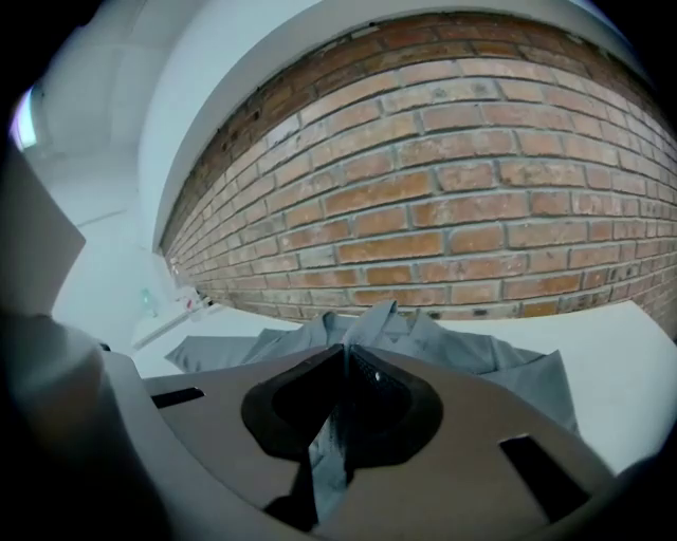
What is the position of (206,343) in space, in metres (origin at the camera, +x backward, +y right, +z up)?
(-0.382, -0.442, -0.233)

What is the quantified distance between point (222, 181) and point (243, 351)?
1.937 ft

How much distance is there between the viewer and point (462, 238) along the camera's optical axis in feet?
0.866

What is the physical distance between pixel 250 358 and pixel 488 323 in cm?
48.4

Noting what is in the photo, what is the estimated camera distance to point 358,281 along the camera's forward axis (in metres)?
0.389

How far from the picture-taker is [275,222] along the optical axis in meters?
0.427

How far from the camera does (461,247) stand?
0.270m

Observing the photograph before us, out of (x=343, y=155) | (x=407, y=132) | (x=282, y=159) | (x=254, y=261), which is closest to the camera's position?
(x=407, y=132)

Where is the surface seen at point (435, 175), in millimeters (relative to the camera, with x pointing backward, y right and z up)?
(-246, 162, 173)

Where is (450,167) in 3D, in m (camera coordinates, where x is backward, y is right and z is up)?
(-0.229, 0.186, 0.186)

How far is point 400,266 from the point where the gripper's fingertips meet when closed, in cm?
26.6

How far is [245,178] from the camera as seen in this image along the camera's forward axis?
0.415 m

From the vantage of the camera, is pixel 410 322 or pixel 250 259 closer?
pixel 410 322

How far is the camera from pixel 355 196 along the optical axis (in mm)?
317

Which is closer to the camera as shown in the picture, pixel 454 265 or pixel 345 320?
pixel 454 265

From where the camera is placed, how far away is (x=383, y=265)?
13.77 inches

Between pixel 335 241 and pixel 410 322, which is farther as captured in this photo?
pixel 335 241

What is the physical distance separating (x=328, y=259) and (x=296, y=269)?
0.120m

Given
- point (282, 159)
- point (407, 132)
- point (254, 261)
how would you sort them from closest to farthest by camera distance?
point (407, 132)
point (282, 159)
point (254, 261)

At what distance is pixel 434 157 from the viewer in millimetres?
234

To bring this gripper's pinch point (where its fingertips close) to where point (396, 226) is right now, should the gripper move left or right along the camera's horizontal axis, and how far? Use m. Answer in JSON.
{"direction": "right", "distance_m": 0.107}

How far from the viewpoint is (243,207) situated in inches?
18.11

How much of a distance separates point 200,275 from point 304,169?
3.458 feet

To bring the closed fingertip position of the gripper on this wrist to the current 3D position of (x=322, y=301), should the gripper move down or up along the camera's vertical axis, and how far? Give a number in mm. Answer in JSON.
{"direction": "down", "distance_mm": 40}

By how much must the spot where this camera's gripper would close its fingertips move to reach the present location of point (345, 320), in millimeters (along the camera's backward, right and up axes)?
(-252, 4, -64)

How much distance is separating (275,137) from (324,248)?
1.089ft

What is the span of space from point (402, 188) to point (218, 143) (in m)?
0.691
